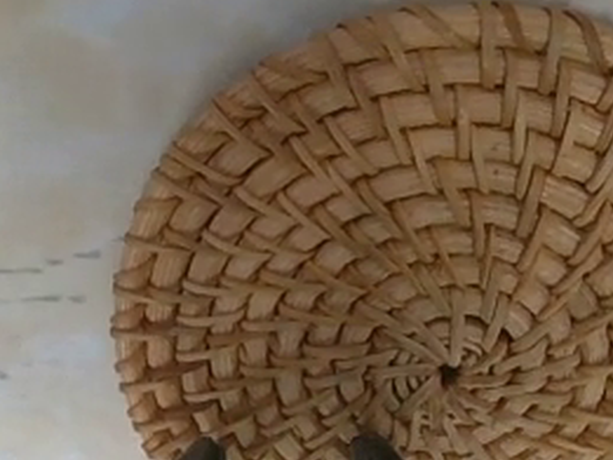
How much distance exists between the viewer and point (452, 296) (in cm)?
13.7

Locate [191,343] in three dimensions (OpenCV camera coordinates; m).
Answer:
(-0.018, 0.018, 0.145)

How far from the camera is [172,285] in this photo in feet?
0.462

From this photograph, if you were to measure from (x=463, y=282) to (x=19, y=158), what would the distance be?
0.069 m

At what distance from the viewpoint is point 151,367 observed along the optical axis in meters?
0.146

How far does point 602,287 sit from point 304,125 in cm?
4.9

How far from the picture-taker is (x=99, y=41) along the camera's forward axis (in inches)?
5.18

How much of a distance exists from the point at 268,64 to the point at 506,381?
0.059 metres

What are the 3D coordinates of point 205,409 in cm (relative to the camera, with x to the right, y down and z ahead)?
(-1.6, 2.9, 14.8)

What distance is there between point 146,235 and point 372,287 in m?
0.035

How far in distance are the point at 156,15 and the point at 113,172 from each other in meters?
0.024

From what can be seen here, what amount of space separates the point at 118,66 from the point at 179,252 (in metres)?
0.028

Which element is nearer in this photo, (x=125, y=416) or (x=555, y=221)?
(x=555, y=221)

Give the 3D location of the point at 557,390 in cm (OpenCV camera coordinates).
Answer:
(3.9, 2.5, 14.0)

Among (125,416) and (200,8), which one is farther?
(125,416)

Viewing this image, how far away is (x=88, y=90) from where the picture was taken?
5.29 inches

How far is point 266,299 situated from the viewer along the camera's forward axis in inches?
5.50

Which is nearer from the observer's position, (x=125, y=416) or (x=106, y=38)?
(x=106, y=38)

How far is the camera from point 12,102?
0.136 meters

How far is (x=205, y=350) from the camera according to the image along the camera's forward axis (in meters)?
0.144

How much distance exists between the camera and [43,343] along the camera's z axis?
15.2 centimetres
